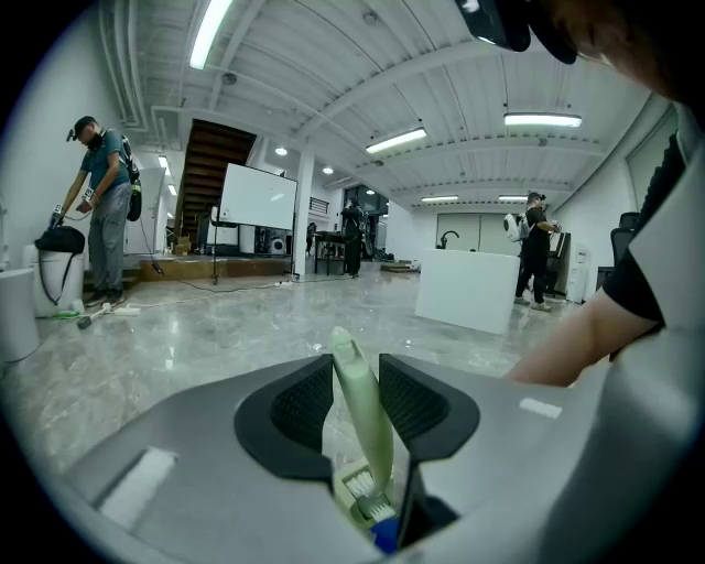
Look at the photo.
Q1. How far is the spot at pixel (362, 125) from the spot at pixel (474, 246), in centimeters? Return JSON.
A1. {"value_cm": 524.5}

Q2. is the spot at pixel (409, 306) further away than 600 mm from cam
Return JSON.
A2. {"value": true}

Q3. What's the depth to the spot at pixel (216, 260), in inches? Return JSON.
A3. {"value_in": 81.8}

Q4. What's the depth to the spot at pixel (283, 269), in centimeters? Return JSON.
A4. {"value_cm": 289.4}

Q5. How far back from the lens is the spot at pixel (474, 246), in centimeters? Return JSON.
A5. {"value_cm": 514.5}

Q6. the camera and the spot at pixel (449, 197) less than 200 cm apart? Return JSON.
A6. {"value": false}

